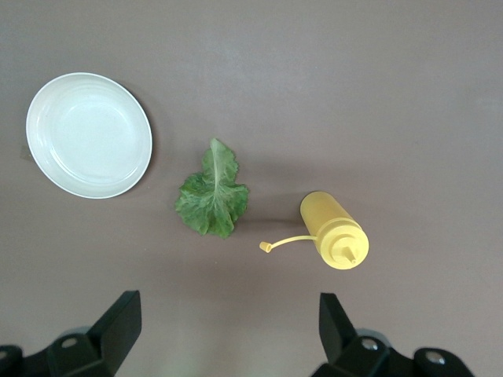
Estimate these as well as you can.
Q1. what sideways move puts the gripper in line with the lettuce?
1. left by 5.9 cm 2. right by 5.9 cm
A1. 1

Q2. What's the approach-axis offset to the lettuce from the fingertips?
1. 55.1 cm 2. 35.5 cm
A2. 2

